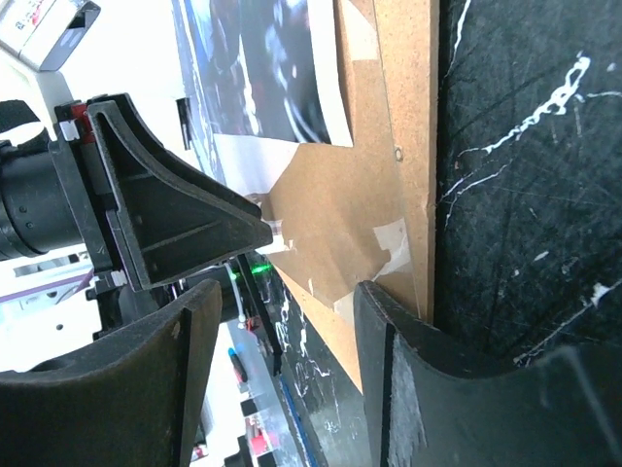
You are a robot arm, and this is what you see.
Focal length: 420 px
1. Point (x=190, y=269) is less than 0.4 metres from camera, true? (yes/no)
yes
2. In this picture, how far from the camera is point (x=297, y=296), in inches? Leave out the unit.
10.3
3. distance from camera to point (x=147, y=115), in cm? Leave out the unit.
61.3
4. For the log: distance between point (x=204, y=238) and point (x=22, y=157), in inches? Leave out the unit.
4.1
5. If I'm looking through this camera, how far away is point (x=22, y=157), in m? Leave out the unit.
0.219
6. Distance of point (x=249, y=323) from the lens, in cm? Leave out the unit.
46.3
